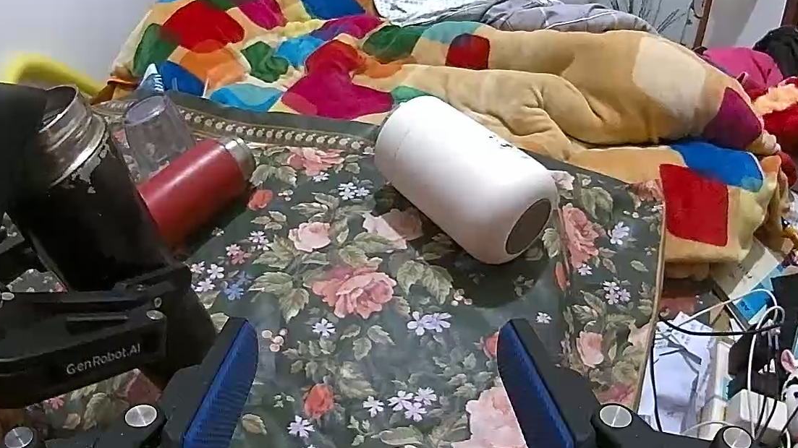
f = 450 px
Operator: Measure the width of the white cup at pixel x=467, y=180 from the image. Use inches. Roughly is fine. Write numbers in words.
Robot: Three inches.
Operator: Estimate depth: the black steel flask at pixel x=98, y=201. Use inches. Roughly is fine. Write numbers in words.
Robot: Six inches.
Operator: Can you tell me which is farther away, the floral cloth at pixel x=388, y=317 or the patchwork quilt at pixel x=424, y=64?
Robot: The patchwork quilt.
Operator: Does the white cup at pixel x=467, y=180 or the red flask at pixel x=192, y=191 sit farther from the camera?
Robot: The red flask.
